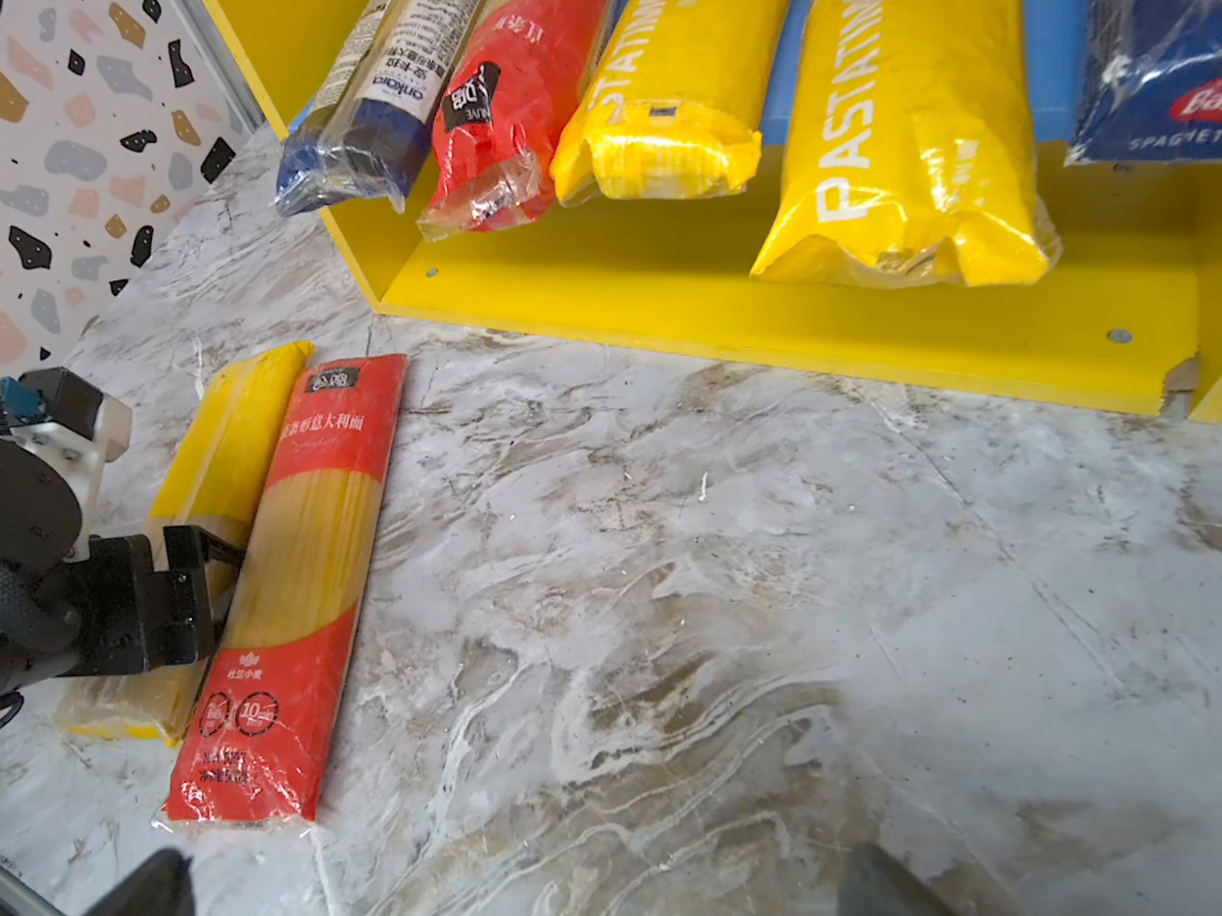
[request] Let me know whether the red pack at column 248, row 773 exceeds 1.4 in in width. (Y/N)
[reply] Y
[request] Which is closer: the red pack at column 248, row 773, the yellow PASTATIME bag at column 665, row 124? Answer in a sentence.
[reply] Of the yellow PASTATIME bag at column 665, row 124 and the red pack at column 248, row 773, the one nearer the lens is the yellow PASTATIME bag.
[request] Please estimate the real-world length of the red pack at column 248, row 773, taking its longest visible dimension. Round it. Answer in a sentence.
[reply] Tip to tip, the red pack at column 248, row 773 measures about 11 in.
